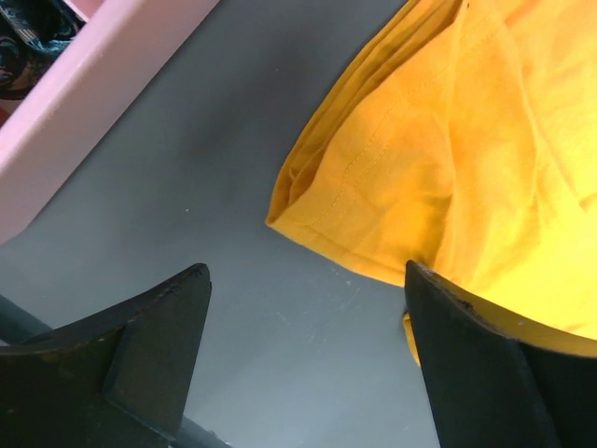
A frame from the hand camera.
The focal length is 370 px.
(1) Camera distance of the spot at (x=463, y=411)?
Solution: The spot at (x=463, y=411) sits about 0.093 m away.
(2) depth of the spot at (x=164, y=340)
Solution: Somewhere near 0.103 m.
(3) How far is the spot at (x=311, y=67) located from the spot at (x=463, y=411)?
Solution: Around 0.138 m.
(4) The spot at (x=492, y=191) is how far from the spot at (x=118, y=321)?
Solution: It's about 0.164 m.
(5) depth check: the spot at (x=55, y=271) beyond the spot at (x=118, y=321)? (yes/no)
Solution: yes
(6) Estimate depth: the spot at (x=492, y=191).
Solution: The camera is 0.172 m from the spot at (x=492, y=191).
